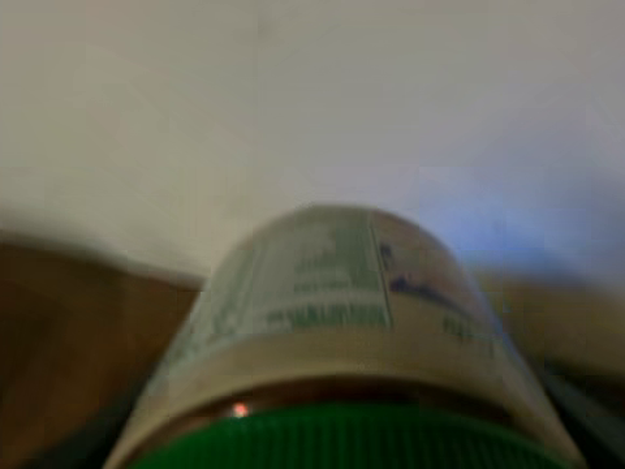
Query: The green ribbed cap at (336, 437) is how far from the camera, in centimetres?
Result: 4.8
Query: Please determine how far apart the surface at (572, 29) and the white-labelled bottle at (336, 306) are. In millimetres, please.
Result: 184
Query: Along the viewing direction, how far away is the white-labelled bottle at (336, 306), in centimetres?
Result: 6.5
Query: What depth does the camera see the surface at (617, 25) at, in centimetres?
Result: 16.7
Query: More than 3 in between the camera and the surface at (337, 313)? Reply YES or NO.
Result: NO
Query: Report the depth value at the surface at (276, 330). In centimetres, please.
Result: 6.3
